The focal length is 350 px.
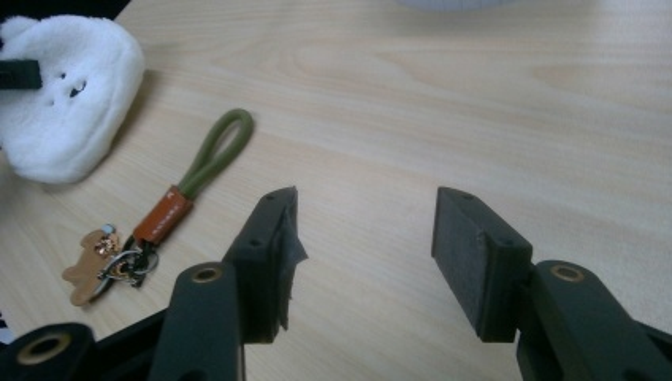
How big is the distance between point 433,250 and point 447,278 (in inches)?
0.76

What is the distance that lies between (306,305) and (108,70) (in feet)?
0.919

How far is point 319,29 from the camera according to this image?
24.5cm

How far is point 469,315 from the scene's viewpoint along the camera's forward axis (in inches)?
3.18

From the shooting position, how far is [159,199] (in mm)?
229

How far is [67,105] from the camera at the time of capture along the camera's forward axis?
0.949ft

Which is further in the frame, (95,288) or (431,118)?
(95,288)

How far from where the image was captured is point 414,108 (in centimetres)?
17.5

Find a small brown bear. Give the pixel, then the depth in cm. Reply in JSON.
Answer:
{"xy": [84, 275], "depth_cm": 21.7}

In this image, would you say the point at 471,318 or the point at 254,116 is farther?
the point at 254,116

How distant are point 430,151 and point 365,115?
46 millimetres

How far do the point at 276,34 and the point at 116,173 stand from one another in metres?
0.166

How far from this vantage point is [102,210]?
25.2cm

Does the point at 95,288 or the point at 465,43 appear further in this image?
the point at 95,288

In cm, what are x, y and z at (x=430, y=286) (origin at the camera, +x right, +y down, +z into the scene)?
(3.6, 3.7, 13.1)

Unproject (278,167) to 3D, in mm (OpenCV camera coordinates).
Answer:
(-32, -13, 196)

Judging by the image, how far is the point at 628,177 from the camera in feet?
0.394

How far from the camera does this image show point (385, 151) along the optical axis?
0.170 metres
